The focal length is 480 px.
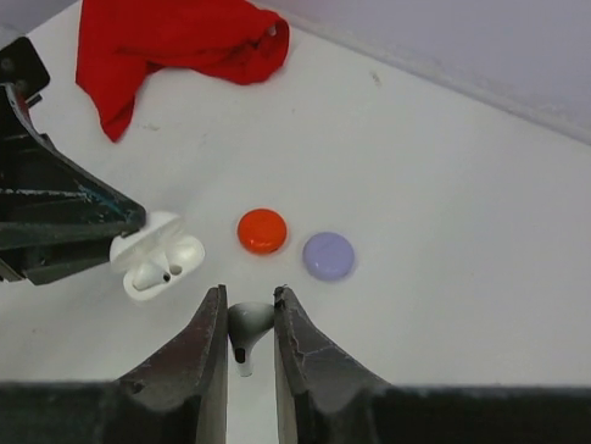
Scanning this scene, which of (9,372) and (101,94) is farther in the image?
(101,94)

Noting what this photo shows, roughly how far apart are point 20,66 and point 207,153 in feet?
0.852

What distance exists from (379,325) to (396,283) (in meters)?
0.048

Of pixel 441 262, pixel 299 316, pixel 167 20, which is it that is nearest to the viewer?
pixel 299 316

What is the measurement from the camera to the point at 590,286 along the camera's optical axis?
0.475 metres

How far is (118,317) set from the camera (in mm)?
416

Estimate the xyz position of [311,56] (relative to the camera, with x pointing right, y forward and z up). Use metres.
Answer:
(0.020, 0.652, 0.222)

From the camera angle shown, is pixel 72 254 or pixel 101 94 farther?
pixel 101 94

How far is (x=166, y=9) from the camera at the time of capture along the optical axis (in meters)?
0.604

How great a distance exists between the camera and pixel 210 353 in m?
0.090

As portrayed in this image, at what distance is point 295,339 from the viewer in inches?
3.89

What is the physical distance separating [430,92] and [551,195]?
19.4 cm

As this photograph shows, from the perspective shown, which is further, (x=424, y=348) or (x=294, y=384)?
(x=424, y=348)

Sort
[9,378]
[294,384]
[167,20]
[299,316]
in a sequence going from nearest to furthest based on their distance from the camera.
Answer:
[294,384], [299,316], [9,378], [167,20]

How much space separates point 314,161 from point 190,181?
141 mm

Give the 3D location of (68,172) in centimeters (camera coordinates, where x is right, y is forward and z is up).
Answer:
(-12.1, 24.7, 2.7)

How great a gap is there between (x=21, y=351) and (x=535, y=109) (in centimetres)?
61.7

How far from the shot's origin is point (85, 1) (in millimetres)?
621

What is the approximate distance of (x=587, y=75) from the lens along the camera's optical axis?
0.542 m

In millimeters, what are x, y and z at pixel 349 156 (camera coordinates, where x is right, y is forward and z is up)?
(60, 552, 74)

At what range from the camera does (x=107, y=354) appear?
39.6 centimetres

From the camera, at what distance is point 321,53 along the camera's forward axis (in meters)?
0.658

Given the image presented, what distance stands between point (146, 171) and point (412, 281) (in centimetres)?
30.3
